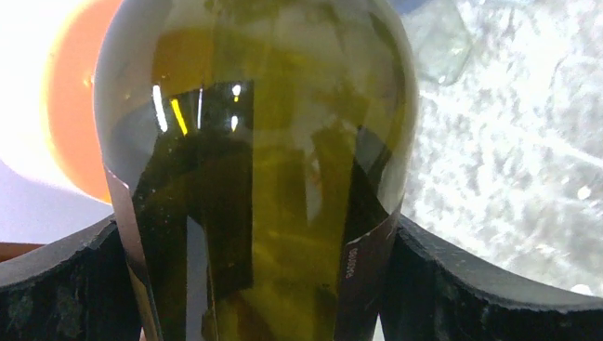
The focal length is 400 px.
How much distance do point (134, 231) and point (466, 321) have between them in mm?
68

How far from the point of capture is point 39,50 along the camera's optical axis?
362mm

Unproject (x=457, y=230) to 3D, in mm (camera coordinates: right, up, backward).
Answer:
(141, -54, -370)

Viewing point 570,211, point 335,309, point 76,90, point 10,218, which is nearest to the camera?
point 335,309

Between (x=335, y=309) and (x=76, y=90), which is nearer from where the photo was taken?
(x=335, y=309)

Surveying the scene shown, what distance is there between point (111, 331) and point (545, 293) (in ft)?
0.33

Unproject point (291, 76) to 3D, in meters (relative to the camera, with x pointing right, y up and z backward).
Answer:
(-0.002, 0.016, -0.069)

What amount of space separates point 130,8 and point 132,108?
0.02 metres

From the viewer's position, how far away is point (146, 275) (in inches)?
3.36

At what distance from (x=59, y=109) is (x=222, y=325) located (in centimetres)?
34.3

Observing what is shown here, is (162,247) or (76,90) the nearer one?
(162,247)

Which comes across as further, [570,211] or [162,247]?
[570,211]

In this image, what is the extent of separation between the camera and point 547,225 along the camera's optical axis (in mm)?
333

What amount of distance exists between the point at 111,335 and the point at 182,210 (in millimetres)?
53

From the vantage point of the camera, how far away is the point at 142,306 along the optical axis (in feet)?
0.32

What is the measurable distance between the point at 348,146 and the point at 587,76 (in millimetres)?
354

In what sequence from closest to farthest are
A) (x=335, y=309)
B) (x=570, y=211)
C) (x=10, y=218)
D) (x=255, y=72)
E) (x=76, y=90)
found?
(x=255, y=72) < (x=335, y=309) < (x=570, y=211) < (x=76, y=90) < (x=10, y=218)

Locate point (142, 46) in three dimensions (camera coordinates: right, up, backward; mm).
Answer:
(-29, 23, -71)

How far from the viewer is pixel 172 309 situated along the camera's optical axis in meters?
0.09

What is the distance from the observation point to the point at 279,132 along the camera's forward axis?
69mm

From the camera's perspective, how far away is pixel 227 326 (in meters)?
0.08

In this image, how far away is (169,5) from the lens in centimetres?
7.1

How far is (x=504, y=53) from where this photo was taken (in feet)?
1.23
